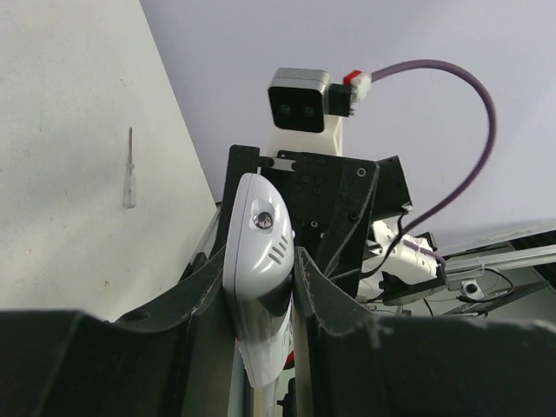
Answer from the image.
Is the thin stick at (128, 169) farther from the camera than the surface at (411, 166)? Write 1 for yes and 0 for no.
0
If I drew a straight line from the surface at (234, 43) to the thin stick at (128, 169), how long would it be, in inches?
14 inches
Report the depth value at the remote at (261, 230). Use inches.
4 inches
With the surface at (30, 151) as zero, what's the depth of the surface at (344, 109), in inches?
-4 inches
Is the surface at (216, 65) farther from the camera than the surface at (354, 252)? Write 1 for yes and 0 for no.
1
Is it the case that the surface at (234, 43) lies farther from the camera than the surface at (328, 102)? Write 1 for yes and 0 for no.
1
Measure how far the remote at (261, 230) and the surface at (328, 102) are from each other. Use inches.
7 inches
